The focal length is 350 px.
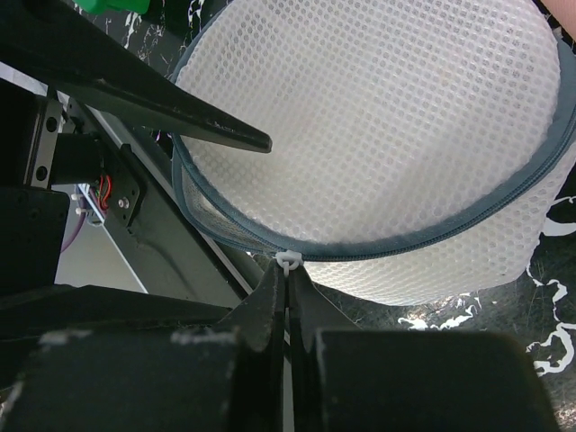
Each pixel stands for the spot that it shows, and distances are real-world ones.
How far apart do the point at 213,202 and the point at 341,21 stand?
0.100m

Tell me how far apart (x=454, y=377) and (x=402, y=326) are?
241 mm

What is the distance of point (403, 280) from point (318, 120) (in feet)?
0.256

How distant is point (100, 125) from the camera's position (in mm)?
452

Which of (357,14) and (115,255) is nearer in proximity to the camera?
(357,14)

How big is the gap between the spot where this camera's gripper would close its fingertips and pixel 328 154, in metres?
0.050

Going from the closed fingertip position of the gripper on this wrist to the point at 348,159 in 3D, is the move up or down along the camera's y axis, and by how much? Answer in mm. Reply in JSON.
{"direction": "up", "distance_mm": 44}

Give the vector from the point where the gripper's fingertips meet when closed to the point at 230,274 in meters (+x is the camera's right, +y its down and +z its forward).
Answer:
(-0.060, 0.036, 0.211)

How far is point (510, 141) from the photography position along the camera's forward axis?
0.132 metres

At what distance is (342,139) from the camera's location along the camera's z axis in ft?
0.491

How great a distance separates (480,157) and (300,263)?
80 millimetres

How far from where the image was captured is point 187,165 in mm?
162

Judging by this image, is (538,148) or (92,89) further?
(538,148)

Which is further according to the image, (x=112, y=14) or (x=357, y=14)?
(x=112, y=14)

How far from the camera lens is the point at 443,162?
0.137m

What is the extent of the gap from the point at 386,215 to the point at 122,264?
428mm

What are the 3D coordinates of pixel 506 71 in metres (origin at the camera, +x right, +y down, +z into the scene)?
(0.083, -0.057, 0.135)

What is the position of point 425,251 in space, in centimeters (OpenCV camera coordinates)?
(5.3, 1.3, 14.1)

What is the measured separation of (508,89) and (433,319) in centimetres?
15.9

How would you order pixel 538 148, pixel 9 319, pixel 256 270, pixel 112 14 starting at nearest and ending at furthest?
pixel 9 319, pixel 538 148, pixel 256 270, pixel 112 14

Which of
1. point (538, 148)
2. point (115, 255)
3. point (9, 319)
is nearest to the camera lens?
point (9, 319)

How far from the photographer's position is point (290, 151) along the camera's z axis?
15.7 cm

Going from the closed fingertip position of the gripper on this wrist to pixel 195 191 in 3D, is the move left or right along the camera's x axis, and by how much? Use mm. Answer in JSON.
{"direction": "left", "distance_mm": 43}

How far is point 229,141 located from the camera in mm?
137

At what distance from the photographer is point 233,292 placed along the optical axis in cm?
35.1

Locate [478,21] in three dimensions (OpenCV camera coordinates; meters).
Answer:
(0.075, -0.080, 0.140)

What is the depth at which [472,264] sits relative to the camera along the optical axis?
13.9 cm
